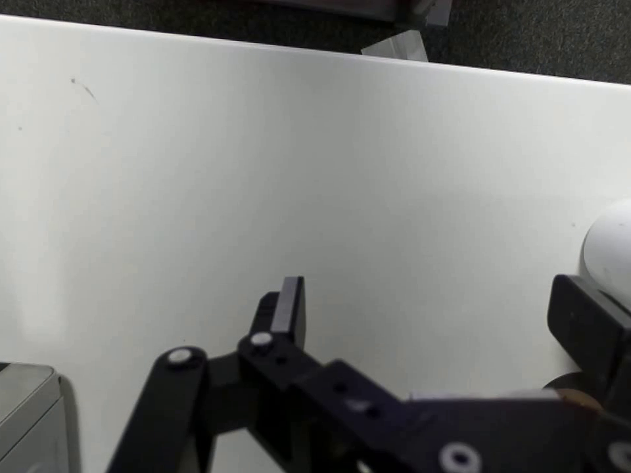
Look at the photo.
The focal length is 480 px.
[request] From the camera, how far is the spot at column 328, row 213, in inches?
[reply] 14.1
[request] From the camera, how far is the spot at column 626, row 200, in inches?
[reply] 13.8
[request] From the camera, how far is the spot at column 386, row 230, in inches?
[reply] 14.2
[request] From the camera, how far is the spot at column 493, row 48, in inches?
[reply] 49.4
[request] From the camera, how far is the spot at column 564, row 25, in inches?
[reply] 48.5
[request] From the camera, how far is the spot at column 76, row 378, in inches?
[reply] 15.2
